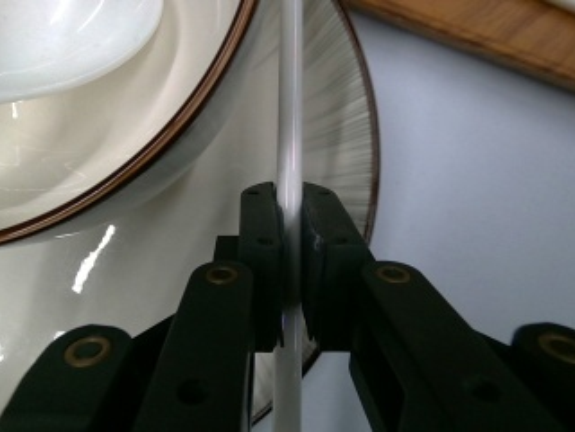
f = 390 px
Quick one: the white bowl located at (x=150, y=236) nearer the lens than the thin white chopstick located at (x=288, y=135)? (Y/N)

N.

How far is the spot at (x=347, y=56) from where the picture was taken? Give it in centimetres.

10.5 cm.

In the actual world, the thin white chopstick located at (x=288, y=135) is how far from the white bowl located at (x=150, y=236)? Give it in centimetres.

5.9 cm.

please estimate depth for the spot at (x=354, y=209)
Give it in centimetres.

10.2 cm.

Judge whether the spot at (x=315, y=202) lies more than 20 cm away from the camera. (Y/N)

N.

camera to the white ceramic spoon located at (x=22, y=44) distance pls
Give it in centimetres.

9.7 cm.

